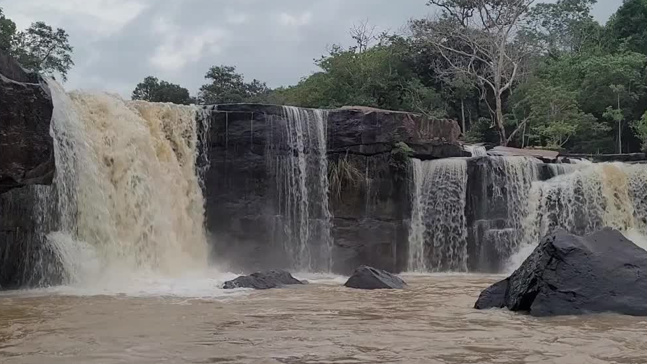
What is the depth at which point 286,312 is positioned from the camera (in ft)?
25.0

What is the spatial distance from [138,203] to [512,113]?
78.9ft

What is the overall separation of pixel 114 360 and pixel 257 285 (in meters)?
6.37

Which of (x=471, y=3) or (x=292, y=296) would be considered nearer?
(x=292, y=296)

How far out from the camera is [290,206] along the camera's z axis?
1772 cm

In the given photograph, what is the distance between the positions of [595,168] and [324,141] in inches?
293

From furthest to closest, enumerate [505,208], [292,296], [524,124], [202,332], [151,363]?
[524,124] > [505,208] > [292,296] > [202,332] > [151,363]

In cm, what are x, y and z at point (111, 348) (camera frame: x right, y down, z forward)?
(-163, 128, 527)

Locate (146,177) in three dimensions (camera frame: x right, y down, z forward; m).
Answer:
(-4.00, -0.11, 15.42)

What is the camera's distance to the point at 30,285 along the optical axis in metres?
12.4

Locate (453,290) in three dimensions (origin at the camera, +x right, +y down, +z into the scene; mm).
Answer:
(2098, 1747, 10692)

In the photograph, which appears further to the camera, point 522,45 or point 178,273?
point 522,45

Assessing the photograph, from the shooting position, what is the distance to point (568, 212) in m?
17.5

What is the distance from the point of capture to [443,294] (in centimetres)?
995

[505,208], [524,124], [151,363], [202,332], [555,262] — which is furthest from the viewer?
[524,124]

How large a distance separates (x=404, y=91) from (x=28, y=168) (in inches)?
969

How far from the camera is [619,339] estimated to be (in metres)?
5.31

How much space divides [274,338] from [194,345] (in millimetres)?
687

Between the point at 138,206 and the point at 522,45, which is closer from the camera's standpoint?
the point at 138,206

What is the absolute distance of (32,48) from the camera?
3640 centimetres

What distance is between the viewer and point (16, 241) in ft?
41.2

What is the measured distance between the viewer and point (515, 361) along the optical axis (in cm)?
457

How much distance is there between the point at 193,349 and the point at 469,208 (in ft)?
45.1
